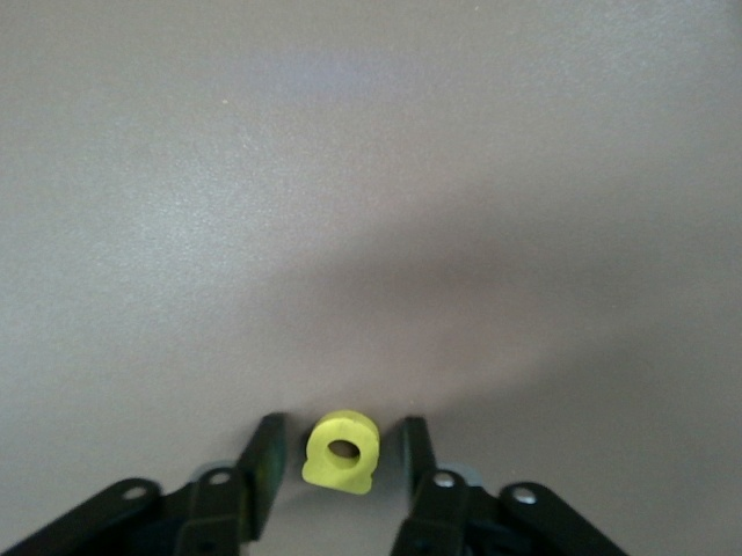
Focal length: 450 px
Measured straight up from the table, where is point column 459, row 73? 0.0 cm.
